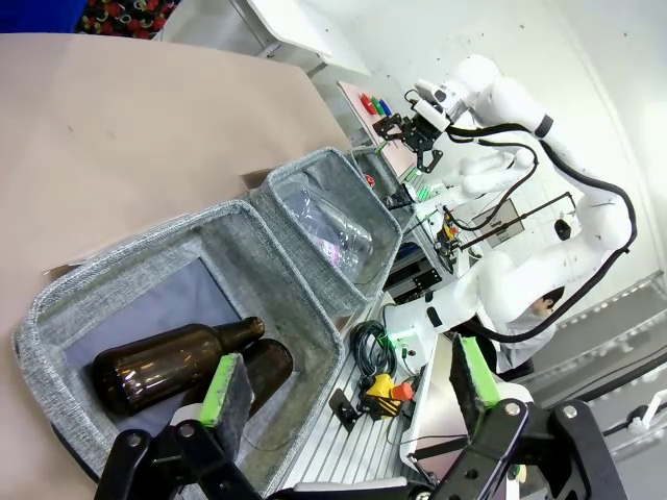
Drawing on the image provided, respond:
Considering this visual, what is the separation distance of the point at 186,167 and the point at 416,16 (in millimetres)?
3519

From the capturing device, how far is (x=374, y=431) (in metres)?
0.796

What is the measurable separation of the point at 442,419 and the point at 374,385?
28.5 centimetres

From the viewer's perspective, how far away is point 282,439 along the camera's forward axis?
0.341 metres

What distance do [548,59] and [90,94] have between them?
373.8 centimetres

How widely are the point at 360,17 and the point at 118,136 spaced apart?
364.1 cm

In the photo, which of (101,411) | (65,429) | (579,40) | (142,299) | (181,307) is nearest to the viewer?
(65,429)

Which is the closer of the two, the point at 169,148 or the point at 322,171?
the point at 169,148

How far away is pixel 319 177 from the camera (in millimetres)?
732

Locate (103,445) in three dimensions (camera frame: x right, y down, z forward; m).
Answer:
(-0.141, 0.116, 0.180)

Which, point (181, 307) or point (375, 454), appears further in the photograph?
point (375, 454)

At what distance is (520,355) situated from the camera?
2.412 m

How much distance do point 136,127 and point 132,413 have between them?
1.136 feet

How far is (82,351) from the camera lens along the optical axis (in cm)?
25.5

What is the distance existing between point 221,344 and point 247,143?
40.7 centimetres

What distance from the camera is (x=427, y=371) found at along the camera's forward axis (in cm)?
105.9

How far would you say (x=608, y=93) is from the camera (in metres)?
2.672

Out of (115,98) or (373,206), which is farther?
(373,206)

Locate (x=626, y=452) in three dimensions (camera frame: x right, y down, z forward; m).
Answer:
(2.320, 1.559, 2.028)

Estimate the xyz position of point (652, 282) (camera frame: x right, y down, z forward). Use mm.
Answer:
(3537, 300, 3106)

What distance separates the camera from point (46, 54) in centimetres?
31.5

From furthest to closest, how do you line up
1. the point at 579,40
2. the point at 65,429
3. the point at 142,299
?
the point at 579,40, the point at 142,299, the point at 65,429

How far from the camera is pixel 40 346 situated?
173 millimetres
